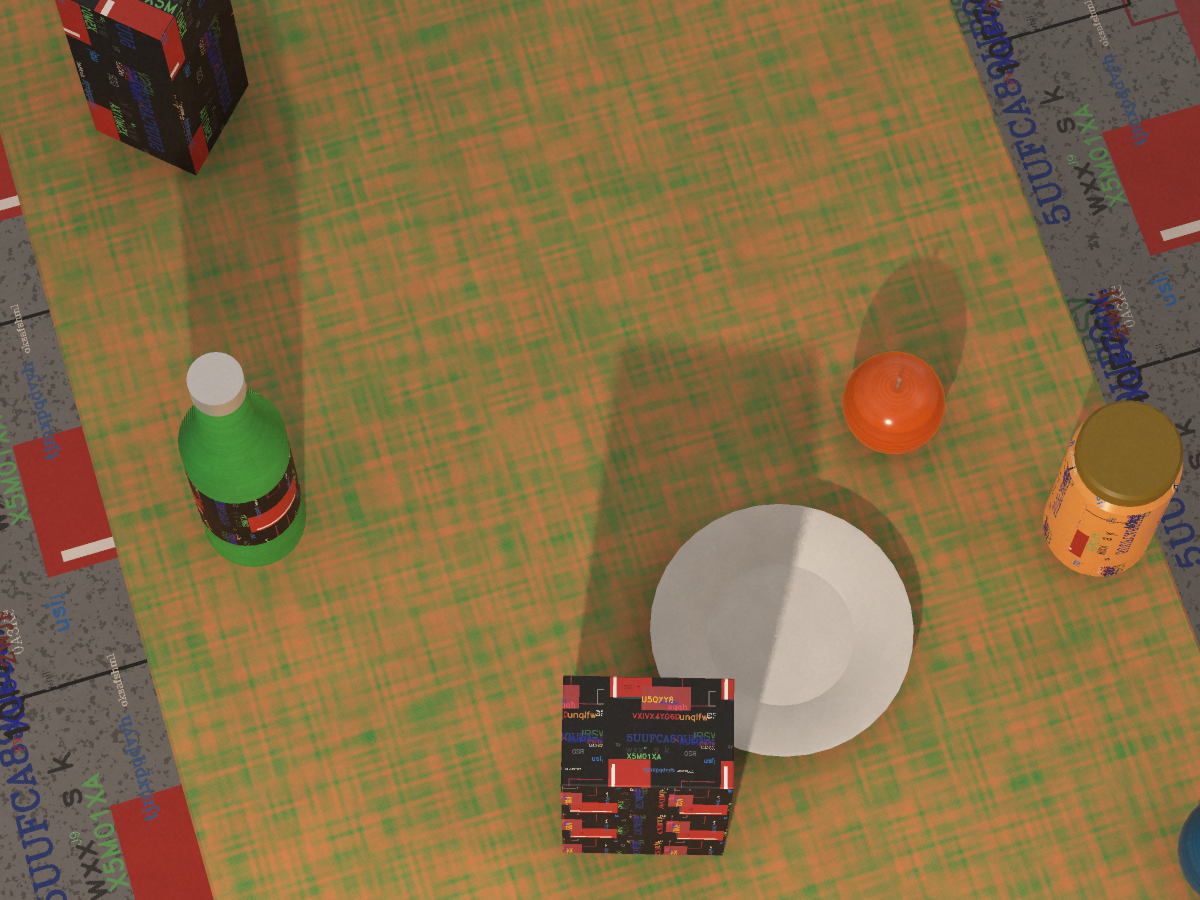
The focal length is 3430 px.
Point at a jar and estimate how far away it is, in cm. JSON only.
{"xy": [1113, 488], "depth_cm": 188.6}
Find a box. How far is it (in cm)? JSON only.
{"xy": [646, 764], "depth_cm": 181.3}
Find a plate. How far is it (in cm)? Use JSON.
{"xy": [786, 625], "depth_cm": 199.8}
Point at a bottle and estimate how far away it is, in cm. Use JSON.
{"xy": [239, 465], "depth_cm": 186.9}
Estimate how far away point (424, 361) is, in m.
2.058
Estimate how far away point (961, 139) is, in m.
2.108
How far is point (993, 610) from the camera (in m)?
2.006
